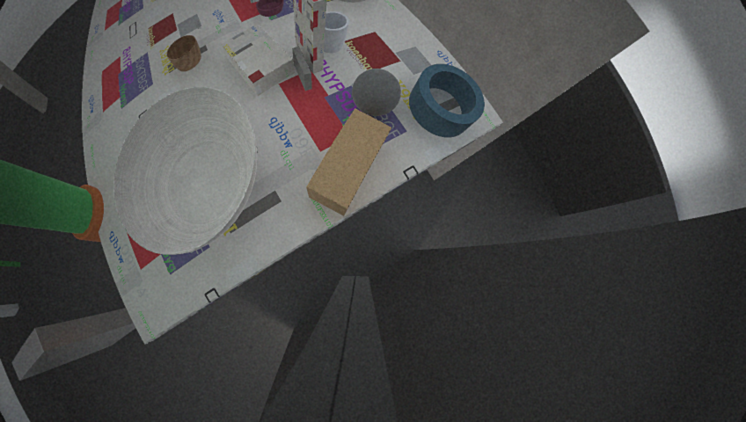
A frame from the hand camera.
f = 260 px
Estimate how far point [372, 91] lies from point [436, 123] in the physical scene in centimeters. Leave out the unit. 10
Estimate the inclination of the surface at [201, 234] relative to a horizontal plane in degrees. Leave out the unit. 51
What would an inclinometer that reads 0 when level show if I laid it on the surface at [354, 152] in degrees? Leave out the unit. 0
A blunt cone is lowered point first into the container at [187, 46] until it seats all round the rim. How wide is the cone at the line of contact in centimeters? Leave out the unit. 5
